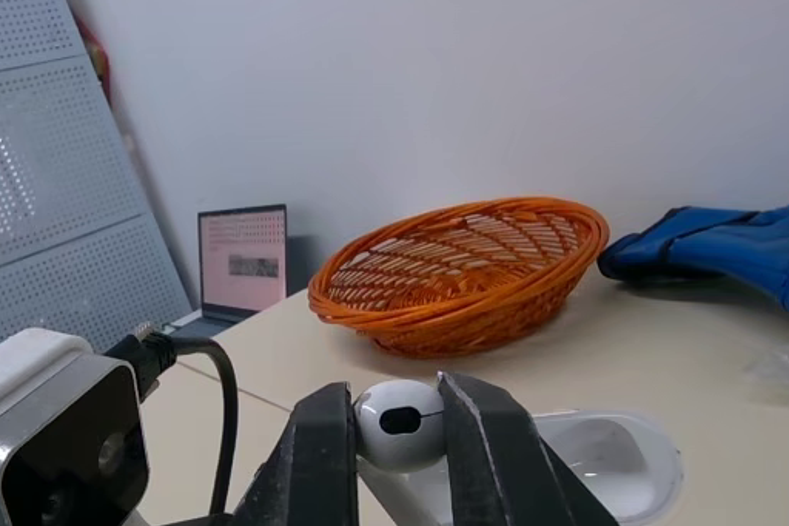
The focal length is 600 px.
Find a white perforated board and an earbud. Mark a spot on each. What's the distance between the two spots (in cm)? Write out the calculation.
White perforated board: at (10, 162), depth ≈ 122.3 cm
Earbud: at (399, 412), depth ≈ 9.7 cm
Difference across the image ≈ 78.9 cm
Depth difference = 122.3 - 9.7 = 112.6 cm
Straight-line distance = sqrt(difference across the image^2 + depth difference^2) = sqrt(78.9^2 + 112.6^2) = 137.5 cm
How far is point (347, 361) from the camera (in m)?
0.560
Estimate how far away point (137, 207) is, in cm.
135.3
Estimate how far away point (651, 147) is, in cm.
55.5
